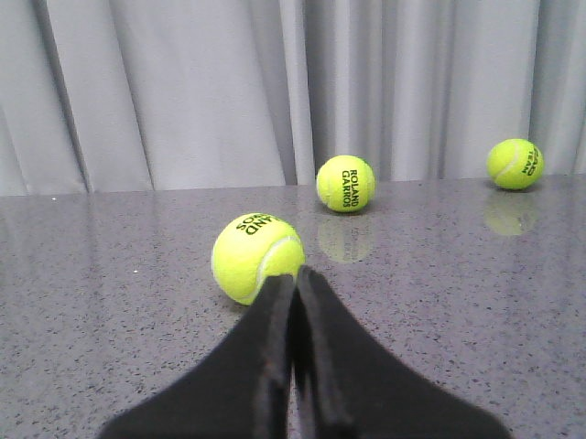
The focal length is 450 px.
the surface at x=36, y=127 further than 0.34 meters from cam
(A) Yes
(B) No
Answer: (A)
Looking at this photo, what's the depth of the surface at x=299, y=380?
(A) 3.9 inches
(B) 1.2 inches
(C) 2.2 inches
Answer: (A)
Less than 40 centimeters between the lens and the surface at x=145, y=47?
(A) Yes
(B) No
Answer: (B)
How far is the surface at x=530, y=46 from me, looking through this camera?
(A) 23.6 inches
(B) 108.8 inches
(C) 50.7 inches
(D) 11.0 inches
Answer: (A)
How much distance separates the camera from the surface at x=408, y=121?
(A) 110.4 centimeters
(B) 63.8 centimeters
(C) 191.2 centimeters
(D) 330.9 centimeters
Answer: (B)
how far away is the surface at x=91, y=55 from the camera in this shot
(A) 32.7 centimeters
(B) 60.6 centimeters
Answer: (B)
